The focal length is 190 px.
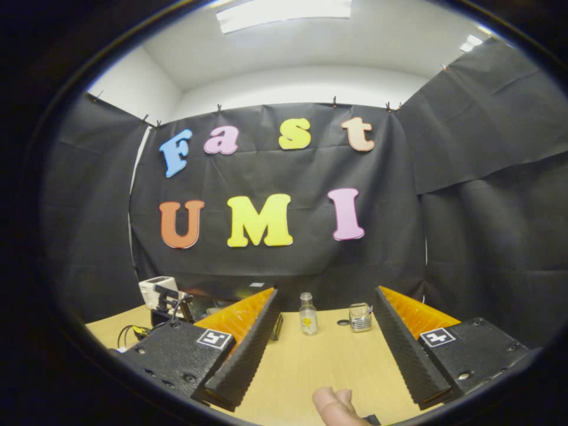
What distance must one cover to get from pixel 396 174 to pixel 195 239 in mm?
1162

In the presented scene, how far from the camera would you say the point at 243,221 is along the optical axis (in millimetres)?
967

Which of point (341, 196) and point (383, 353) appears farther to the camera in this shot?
point (341, 196)

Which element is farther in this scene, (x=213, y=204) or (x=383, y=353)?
(x=213, y=204)

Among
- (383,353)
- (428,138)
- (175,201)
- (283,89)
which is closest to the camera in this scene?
(383,353)

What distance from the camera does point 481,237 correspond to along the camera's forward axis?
394mm

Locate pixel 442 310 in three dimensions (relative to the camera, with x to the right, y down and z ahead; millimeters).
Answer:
(723, 544, 546)

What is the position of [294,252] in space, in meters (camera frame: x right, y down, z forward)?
(0.050, 0.218, 0.917)

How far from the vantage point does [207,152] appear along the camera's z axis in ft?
3.360

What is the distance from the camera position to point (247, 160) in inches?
40.67

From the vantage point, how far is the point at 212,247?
0.932 m

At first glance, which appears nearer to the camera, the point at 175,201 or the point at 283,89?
the point at 175,201

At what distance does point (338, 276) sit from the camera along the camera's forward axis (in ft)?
2.847

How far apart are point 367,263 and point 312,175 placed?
591 mm

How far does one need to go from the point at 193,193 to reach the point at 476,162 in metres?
1.347

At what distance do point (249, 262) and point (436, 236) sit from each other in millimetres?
941

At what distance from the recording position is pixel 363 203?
0.897 metres

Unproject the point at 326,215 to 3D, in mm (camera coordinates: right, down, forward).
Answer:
(208, 12, 926)

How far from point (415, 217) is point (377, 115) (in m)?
0.784

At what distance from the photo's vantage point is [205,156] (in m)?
1.026

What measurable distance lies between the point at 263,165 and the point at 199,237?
55.5 cm

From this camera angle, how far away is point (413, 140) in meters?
0.818

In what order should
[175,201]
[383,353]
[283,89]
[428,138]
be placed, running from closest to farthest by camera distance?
[383,353] → [428,138] → [175,201] → [283,89]
